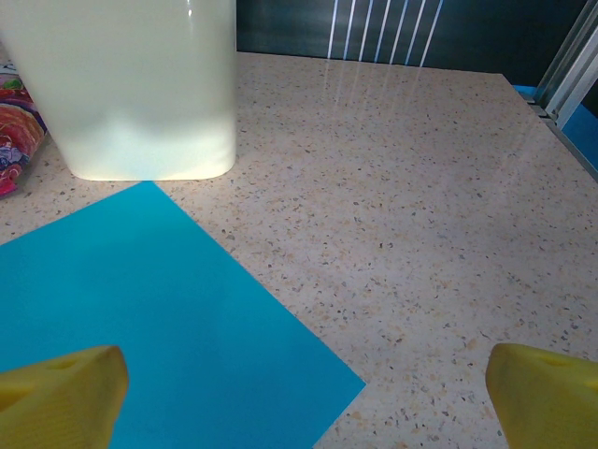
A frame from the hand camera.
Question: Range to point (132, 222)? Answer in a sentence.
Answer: Its depth is about 228 millimetres.

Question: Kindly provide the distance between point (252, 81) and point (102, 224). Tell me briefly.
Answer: 220 millimetres

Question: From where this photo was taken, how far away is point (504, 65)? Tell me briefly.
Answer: Estimated at 439 millimetres.

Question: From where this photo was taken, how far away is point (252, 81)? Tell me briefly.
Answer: 371 millimetres, roughly.

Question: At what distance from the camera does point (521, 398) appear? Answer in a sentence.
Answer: I'd say 81 millimetres.

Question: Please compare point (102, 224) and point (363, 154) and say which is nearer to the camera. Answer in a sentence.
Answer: Point (102, 224) is nearer the lens.

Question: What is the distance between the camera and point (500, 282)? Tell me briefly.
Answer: Maybe 224 millimetres.

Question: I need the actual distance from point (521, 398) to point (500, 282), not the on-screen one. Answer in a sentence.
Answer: I get 161 millimetres.

